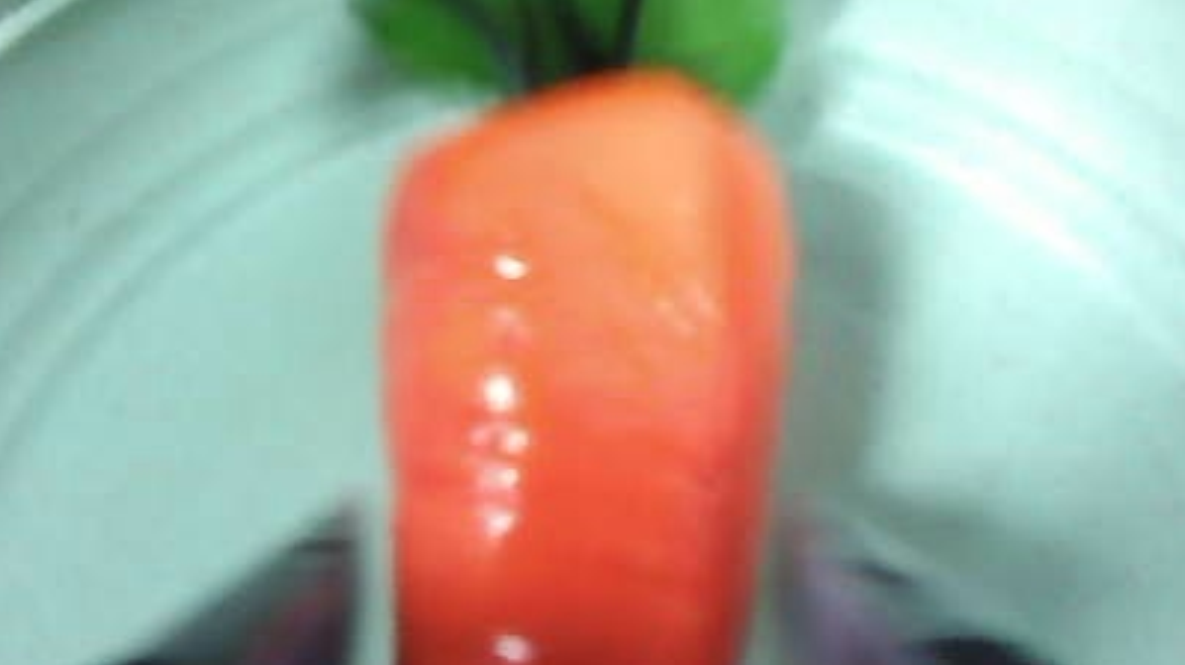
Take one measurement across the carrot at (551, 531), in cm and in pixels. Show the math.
Physical span ≈ 3.0 cm
Endpoints: (396, 531), (758, 531)
Span in the image = 758 - 396 = 362 px
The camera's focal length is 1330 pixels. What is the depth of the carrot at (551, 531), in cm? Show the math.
Depth = focal length * physical span / span in the image = 1330 * 3.0 / 362 = 11.0 cm
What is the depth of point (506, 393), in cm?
11.1
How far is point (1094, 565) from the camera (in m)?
0.14
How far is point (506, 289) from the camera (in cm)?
11.4
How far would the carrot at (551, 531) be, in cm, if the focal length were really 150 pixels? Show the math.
Depth = focal length * physical span / span in the image = 150 * 3.0 / 362 = 1.2 cm
